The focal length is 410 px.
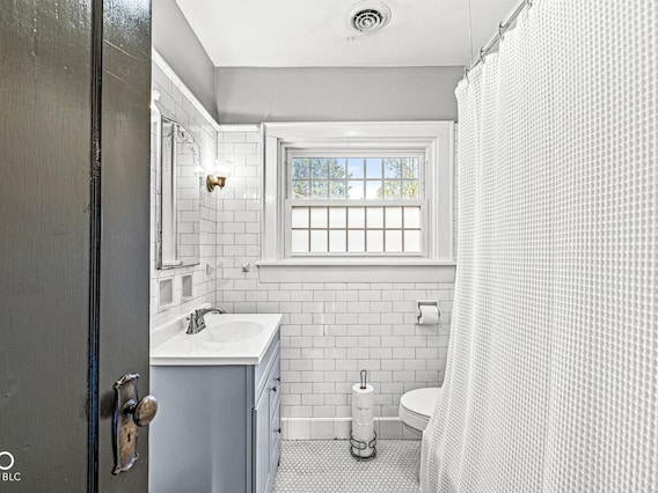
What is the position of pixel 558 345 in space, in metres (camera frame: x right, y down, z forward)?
(0.57, 0.24, 1.03)

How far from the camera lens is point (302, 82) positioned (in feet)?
9.27

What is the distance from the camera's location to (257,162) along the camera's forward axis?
2794 millimetres

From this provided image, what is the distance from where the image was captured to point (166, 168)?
76.1 inches

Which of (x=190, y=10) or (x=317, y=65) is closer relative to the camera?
(x=190, y=10)

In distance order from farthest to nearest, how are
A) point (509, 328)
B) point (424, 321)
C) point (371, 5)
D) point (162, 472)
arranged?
point (424, 321)
point (371, 5)
point (162, 472)
point (509, 328)

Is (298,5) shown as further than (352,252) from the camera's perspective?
No

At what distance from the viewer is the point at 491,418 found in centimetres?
137

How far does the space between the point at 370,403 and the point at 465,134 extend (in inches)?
66.7

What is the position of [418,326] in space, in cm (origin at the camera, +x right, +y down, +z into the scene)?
(61, 55, 281)

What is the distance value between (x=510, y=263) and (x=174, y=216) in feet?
5.00

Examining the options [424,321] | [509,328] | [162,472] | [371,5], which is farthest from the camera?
[424,321]

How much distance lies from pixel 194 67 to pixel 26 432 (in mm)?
2356

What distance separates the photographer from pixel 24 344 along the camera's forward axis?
1.32ft

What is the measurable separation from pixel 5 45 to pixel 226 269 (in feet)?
8.08

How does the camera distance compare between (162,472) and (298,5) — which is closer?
(162,472)

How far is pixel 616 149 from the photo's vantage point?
0.85 metres

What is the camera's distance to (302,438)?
279 cm

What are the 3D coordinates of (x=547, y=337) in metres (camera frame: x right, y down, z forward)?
(0.58, 0.24, 1.10)

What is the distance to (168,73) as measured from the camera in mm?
1919

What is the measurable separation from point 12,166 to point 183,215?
1.81m

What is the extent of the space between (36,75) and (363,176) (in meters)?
2.65

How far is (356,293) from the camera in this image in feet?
9.24
